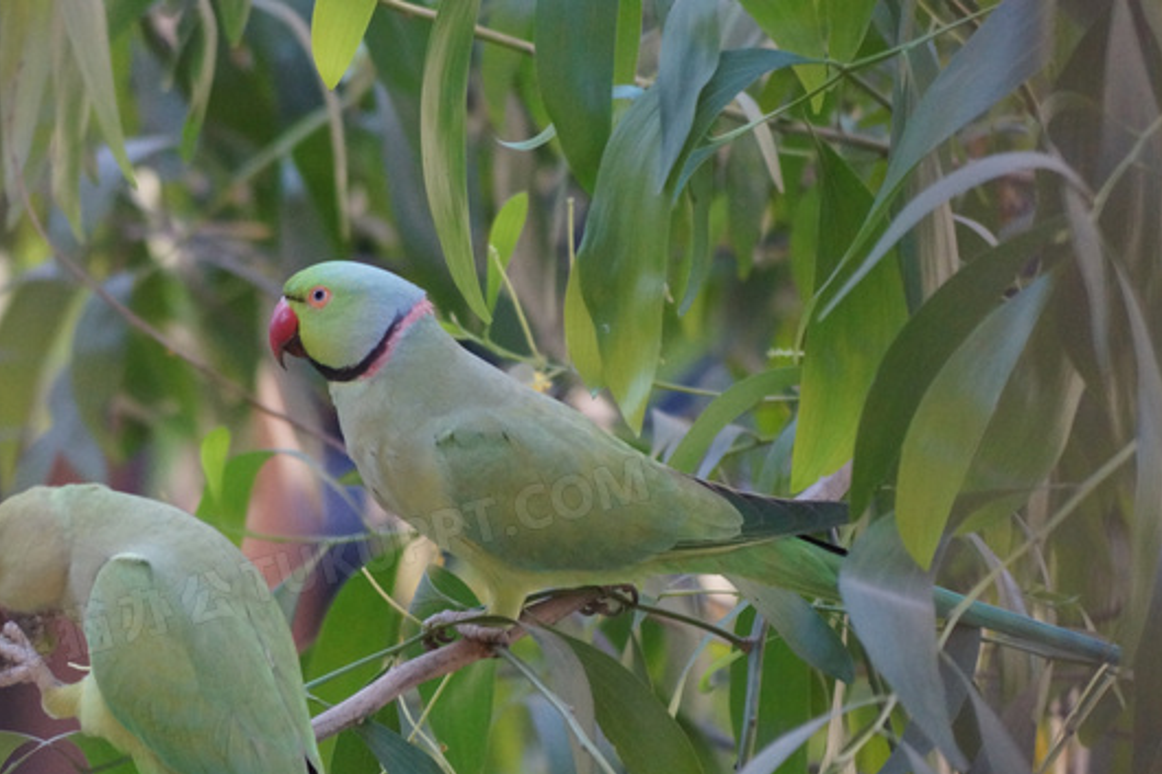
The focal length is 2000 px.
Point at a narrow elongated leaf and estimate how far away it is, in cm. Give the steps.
Position in the image: (840, 336)
Endpoints: (827, 472), (836, 152)
Apparent size = √((836 - 827)² + (472 - 152)²) = 320 px
Actual size ≈ 12.5 cm
Distance = focal length · actual size / apparent size = 2000 · 12.5 / 320 = 78.1 cm
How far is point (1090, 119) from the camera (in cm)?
70.5
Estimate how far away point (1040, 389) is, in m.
0.702
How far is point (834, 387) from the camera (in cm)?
78.0
